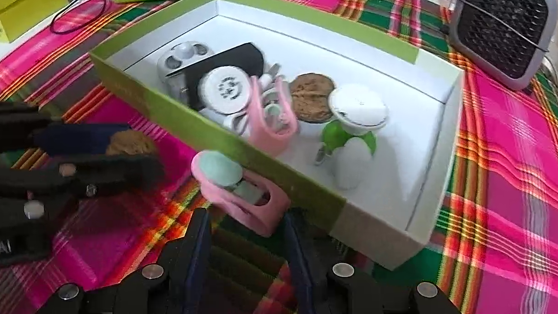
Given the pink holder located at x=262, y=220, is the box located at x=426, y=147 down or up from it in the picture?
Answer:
up
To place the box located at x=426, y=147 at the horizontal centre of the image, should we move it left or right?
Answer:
left
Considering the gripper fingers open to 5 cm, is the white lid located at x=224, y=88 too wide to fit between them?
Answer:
No
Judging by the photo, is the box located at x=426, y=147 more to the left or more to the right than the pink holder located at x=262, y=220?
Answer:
right
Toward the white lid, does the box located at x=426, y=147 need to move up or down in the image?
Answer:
up
